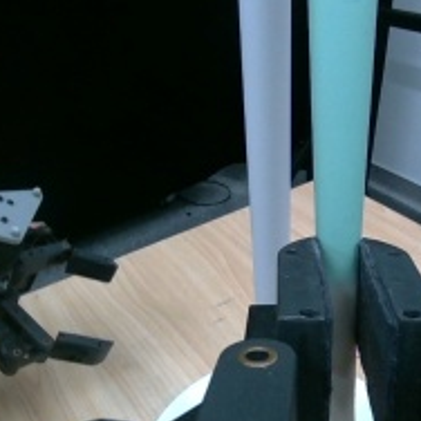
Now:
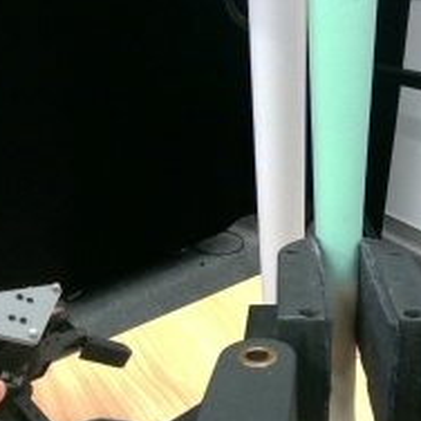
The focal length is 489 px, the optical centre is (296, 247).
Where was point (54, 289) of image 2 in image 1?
[35, 194]
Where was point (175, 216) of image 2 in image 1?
[160, 163]
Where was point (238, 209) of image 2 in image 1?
[223, 157]
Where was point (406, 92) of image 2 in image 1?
[395, 34]
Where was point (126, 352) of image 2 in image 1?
[111, 265]
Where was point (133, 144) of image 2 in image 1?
[115, 87]
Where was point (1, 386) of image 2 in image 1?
out of view
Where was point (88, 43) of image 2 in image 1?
out of view
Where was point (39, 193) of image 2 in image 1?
[18, 137]
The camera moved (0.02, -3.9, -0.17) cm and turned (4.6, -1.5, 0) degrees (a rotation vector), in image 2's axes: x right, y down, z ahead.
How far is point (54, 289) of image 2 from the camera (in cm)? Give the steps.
Match in image 1: (35, 194)
Lens distortion: small
With the camera's turn undone = (35, 194) rotated by (-4.6, 1.5, 0) degrees = (53, 234)
Shift in y = 234 - 289 = -55 px
Pixels from centre = 234 - 247 = -13 px
Depth = (focal length · move down - pixels from centre · move ahead) / shift = (489 · (-3.9) - (-13) · (-0.17)) / (-55) = (-1907.1 - 2.21) / (-55) = -1909.31 / (-55) = 34.7 cm
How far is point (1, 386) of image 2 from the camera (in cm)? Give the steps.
Match in image 1: out of view, so can't triangulate
Estimated depth ≈ 32.2 cm
